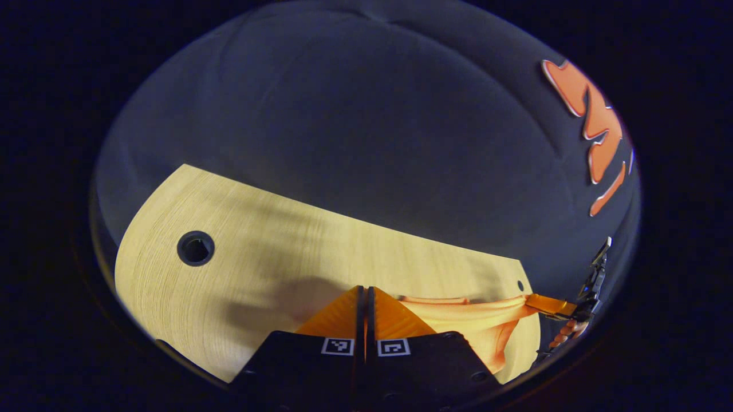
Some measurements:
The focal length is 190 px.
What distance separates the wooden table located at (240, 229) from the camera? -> approx. 8.8 inches
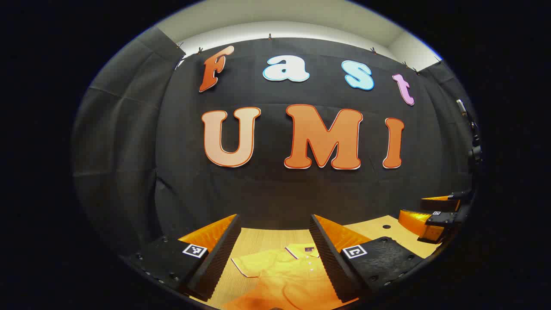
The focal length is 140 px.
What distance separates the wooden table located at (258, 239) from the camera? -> approx. 21.1 inches
